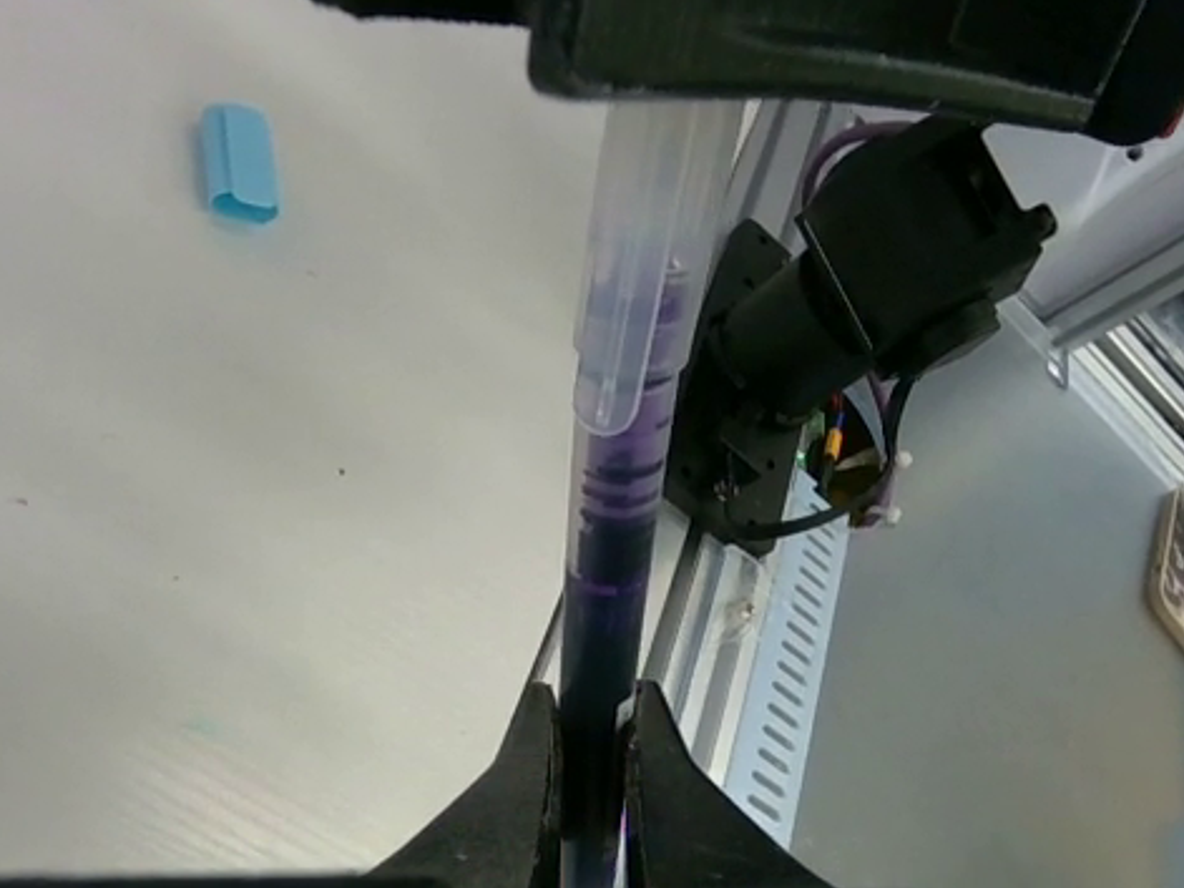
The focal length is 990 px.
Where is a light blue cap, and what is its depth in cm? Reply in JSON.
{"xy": [235, 137], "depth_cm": 33.7}
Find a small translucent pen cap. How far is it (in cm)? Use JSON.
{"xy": [667, 149], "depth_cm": 8.1}
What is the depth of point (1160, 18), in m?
0.097
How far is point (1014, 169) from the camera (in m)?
0.367
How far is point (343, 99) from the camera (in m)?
0.395
